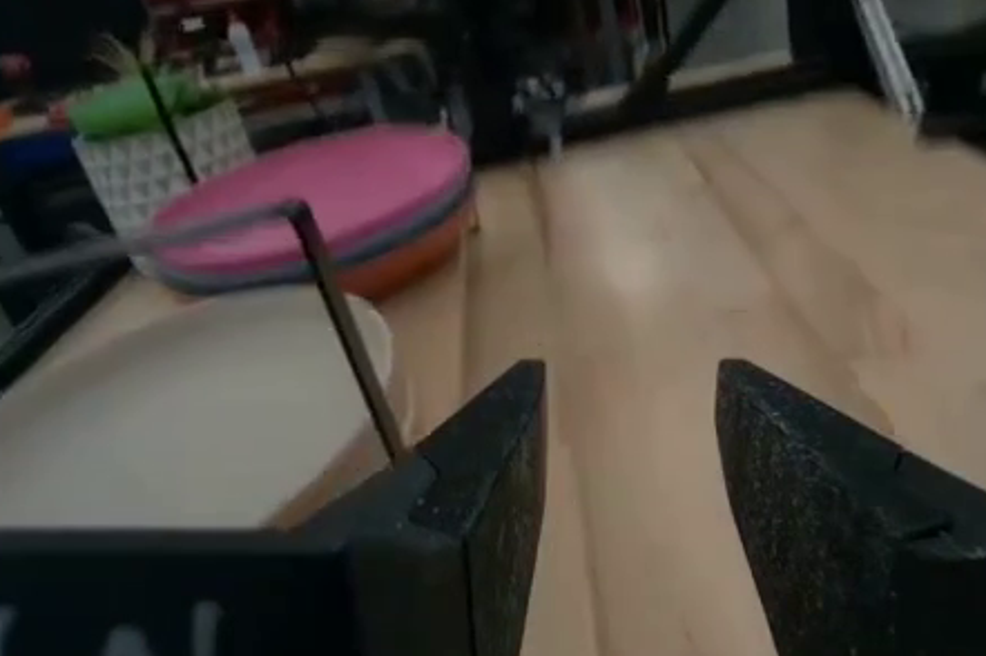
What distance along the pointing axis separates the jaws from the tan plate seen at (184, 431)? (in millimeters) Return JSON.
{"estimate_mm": 174}
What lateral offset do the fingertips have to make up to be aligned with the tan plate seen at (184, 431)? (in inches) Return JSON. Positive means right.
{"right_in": -7.2}
